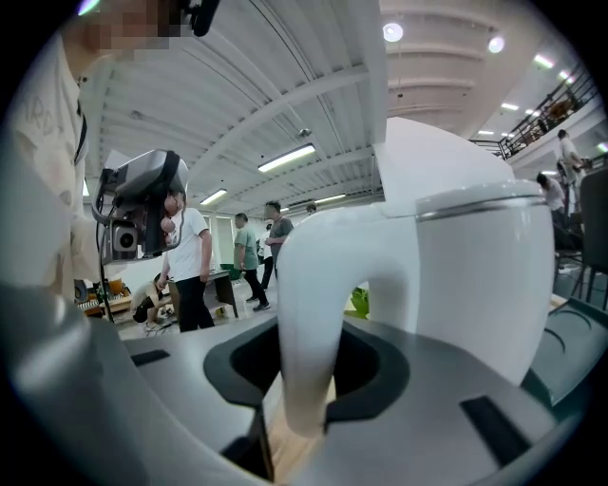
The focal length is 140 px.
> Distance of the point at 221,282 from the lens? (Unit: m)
2.07 m.
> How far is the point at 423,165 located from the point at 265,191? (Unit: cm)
409 cm.
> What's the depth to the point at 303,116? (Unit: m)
1.78 m.
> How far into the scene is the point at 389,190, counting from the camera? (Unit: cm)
245 cm.
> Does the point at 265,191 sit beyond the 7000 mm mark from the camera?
No.
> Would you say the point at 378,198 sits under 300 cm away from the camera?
No.
